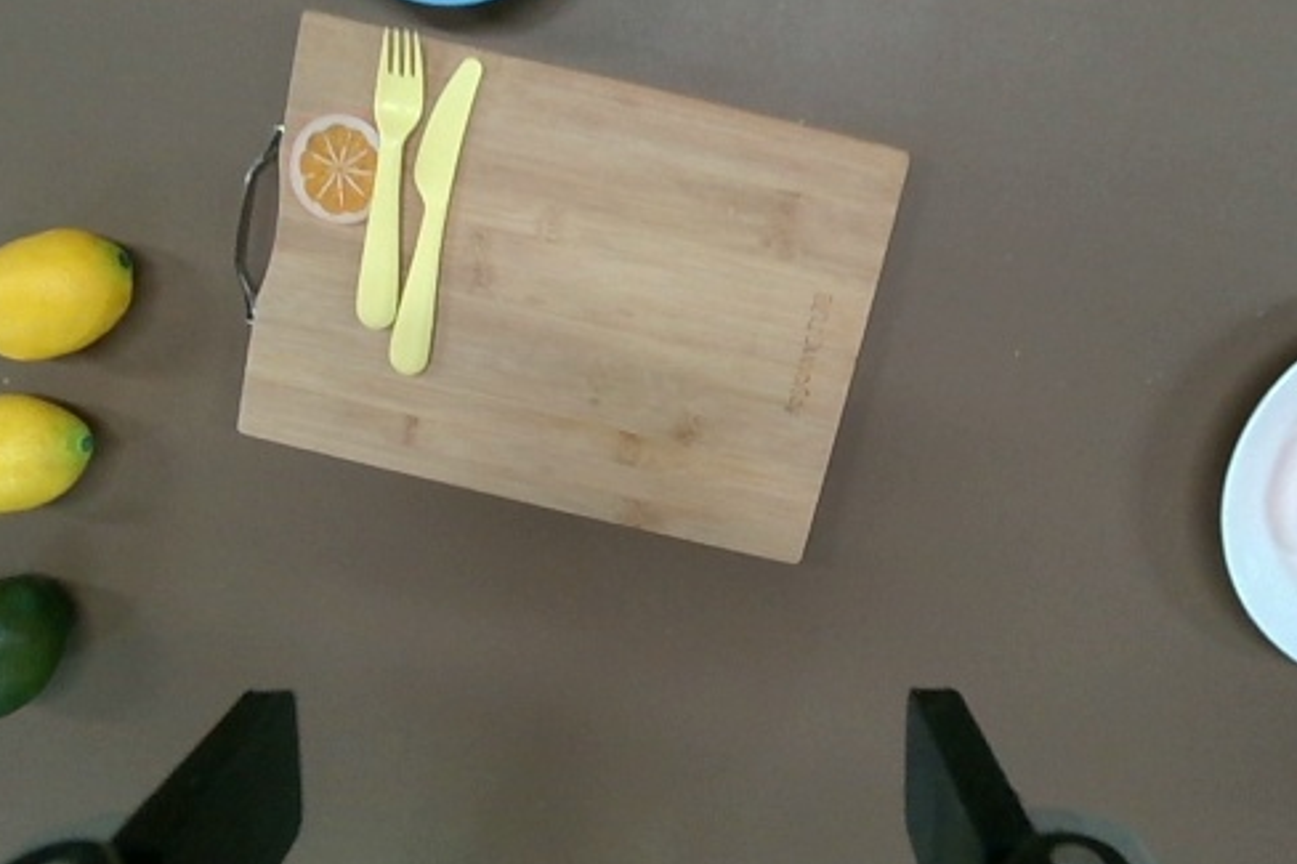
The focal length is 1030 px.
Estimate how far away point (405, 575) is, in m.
0.60
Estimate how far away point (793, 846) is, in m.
0.63
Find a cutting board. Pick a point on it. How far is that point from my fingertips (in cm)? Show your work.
Where the fingertips would meet: at (605, 712), depth ≈ 16.4 cm
Cutting board: at (665, 259), depth ≈ 55.1 cm
Ahead = object depth - fingertip depth = 55.1 - 16.4 = 38.7 cm
Right of the fingertips ≈ 0.8 cm
Down from the fingertips ≈ -9.6 cm
Straight-line distance = sqrt(ahead^2 + right^2 + down^2) = sqrt(38.7^2 + 0.8^2 + (-9.6)^2) = 39.9 cm
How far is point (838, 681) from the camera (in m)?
0.61
